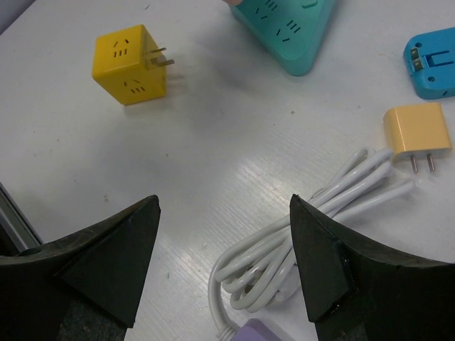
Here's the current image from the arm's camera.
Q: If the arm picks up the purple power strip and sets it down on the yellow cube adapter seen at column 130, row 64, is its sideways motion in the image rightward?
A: no
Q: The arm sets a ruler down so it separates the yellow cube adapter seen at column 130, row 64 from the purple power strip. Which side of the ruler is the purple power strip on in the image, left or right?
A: right
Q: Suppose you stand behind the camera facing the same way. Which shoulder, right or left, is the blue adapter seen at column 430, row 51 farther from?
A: left
